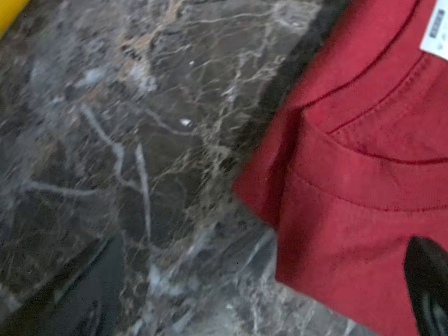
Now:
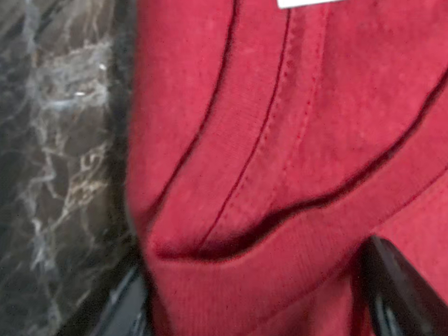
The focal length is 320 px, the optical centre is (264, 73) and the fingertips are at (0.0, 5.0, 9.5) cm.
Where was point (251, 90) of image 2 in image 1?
[385, 79]
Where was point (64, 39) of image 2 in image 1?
out of view
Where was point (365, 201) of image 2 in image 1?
[419, 179]
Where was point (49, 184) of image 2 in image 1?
[255, 58]
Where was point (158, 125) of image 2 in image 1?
[333, 65]
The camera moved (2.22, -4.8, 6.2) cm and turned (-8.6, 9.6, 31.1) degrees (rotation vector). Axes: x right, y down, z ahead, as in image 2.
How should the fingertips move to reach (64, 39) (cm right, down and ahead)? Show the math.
Match in image 1: out of view, so can't triangulate
Depth by eye ≈ 8.8 cm
Right of the camera = (x − centre x) × depth ÷ focal length = (64 − 264) × 8.8 ÷ 320 = -5.5 cm
Down from the camera = (y − centre y) × depth ÷ focal length = (39 − 73) × 8.8 ÷ 320 = -0.9 cm
From the fingertips = (right, down, depth) − fingertips = (-5.5, -0.9, 8.8) − (0.0, 5.0, 9.5) = (-5.5, -5.9, -0.7) cm
Between the fingers? no
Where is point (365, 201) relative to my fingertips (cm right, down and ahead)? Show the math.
Match in image 1: (419, 179)
Lens distortion: small
Without the rotation = (419, 179) rotated by (8.6, -9.6, -31.1) degrees = (374, 52)
Parallax in y = 52 − 201 = -149 px
Pixels from centre = 52 − 73 = -21 px
Depth = (focal length × move down − pixels from centre × move ahead) ÷ parallax = (320 × (-4.8) − (-21) × 6.2) ÷ (-149) = (-1536 − (-130.2)) ÷ (-149) = -1405.8 ÷ (-149) = 9.4 cm
Right of the camera ≈ 3.0 cm
Down from the camera ≈ 3.6 cm
From the fingertips = (right, down, depth) − fingertips = (3.0, 3.6, 9.4) − (0.0, 5.0, 9.5) = (3.0, -1.4, -0.1) cm
Between the fingers? maybe
